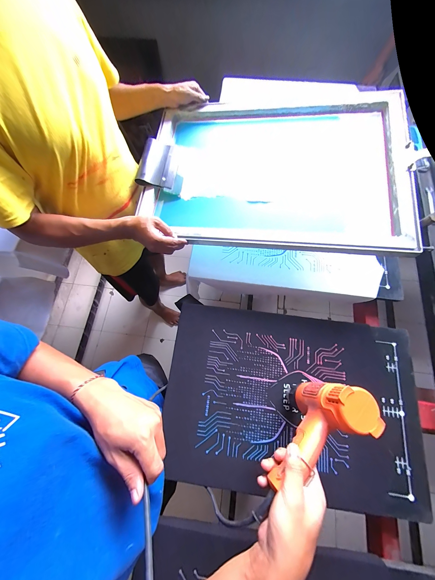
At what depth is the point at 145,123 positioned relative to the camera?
177.9 cm

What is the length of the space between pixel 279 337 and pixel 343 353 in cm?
16.5

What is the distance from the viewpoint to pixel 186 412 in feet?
1.647

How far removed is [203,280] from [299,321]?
11.36 inches

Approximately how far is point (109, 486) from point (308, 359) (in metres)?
0.460

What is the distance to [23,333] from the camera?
31.7 cm

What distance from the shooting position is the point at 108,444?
257 millimetres

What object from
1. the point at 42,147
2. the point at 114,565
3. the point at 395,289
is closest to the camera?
the point at 114,565

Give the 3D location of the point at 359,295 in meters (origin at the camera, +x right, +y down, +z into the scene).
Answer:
(0.395, 0.015, 0.575)

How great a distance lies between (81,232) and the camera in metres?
0.483

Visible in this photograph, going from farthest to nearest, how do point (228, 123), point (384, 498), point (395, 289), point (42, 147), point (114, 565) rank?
point (228, 123)
point (395, 289)
point (384, 498)
point (42, 147)
point (114, 565)

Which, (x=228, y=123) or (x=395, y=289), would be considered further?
(x=228, y=123)

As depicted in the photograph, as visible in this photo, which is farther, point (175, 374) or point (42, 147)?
point (175, 374)

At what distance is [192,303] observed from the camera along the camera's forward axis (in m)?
0.588

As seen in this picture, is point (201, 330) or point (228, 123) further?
point (228, 123)

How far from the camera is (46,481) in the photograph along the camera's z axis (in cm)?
20.1

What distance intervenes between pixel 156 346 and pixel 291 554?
4.356ft

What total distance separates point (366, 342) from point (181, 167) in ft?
2.306

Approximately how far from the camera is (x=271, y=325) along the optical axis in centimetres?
55.3

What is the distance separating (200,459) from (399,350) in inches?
22.00

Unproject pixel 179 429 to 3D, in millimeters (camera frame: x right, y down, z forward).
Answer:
(-90, 332, 491)

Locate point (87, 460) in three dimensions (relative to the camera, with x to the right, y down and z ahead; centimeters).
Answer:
(-16.0, 20.9, 25.4)

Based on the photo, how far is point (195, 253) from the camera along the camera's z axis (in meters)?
0.619
